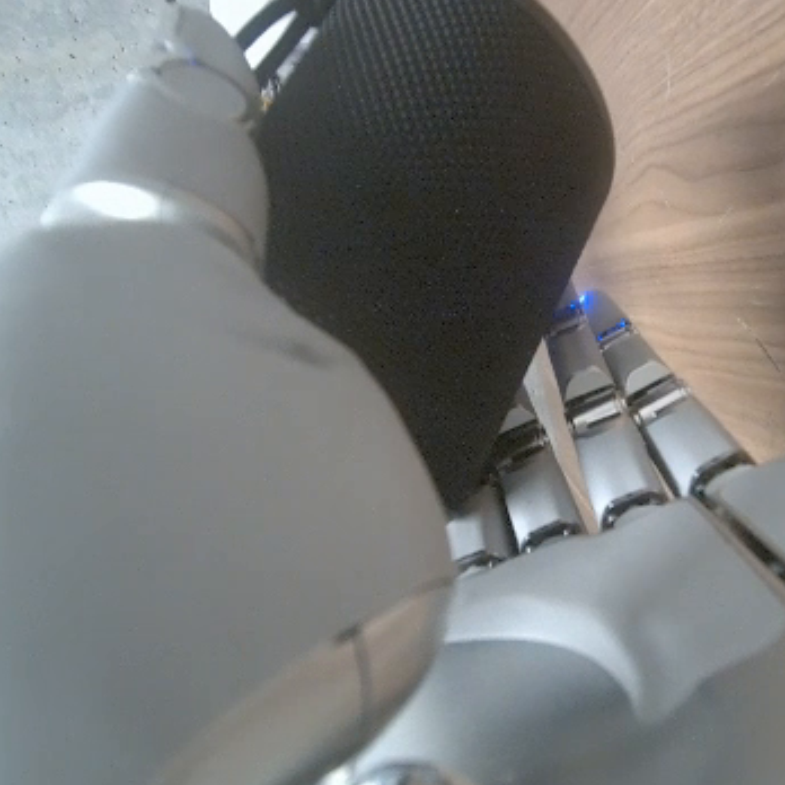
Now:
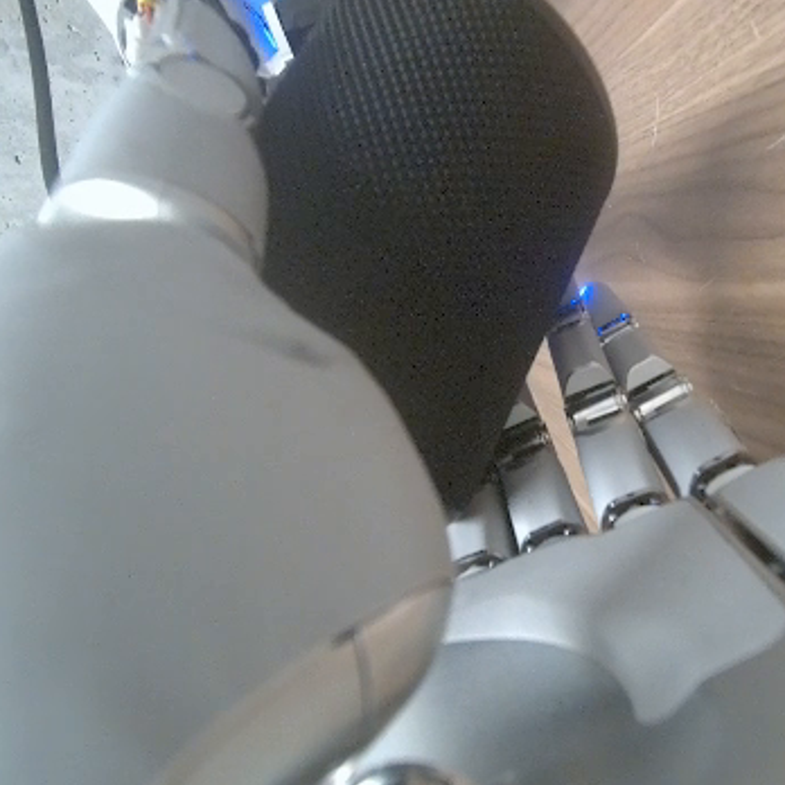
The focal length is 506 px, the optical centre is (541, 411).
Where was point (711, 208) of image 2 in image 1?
[723, 146]
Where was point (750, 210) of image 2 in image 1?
[756, 142]
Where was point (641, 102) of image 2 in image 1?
[654, 61]
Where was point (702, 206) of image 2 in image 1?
[715, 146]
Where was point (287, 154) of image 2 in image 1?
moved
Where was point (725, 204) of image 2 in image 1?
[735, 140]
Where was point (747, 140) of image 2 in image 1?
[749, 81]
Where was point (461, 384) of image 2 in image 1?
on the gripper
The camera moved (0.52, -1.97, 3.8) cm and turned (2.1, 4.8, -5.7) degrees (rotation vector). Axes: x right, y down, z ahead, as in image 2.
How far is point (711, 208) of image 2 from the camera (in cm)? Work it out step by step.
In image 1: (723, 146)
Lens distortion: small, but non-square pixels can throw off triangulation
Estimated depth ≈ 20.8 cm
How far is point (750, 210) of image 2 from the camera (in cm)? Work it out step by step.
In image 1: (756, 142)
Lens distortion: small, but non-square pixels can throw off triangulation
Estimated depth ≈ 18.8 cm
